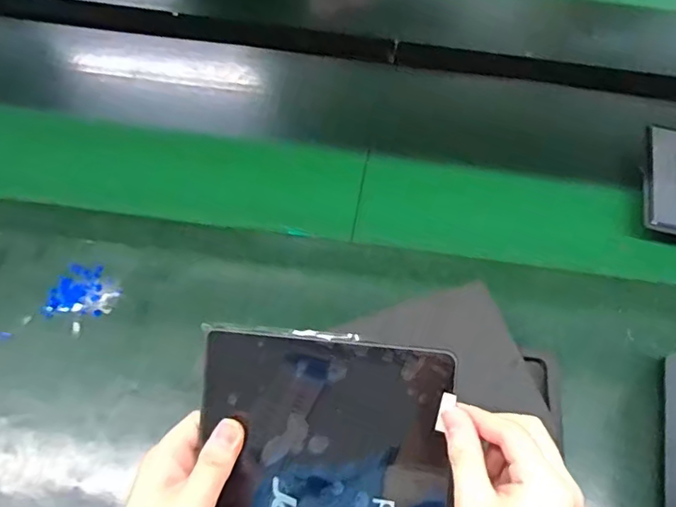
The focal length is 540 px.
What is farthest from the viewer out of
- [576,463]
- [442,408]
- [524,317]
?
[524,317]

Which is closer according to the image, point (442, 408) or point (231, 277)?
point (442, 408)

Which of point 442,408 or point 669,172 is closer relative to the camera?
point 442,408

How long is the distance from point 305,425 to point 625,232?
0.449 m

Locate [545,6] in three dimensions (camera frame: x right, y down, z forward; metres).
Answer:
(0.422, -0.496, 1.044)

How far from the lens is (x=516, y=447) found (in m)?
0.294

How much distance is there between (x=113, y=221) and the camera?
596 mm

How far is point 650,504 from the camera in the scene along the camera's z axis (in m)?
0.416

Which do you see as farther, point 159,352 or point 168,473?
point 159,352

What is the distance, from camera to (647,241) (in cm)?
57.2

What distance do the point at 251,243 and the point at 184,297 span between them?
8.2cm

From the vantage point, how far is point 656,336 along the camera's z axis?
1.600 feet

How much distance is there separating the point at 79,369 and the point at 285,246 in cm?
21.3

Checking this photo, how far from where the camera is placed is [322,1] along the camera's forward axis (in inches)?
44.75

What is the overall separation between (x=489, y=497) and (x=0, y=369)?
0.439 m

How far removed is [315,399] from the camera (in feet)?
1.138

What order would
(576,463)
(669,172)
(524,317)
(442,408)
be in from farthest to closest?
(669,172) > (524,317) > (576,463) > (442,408)

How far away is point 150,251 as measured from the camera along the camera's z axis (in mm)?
566

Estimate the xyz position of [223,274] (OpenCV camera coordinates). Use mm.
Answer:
(-109, 22, 553)

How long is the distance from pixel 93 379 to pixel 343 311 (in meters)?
0.231

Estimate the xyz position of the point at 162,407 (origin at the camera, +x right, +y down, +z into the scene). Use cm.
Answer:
(-15.0, 13.7, 49.6)

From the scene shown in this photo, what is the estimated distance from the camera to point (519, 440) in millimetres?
296

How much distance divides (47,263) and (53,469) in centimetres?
20.6
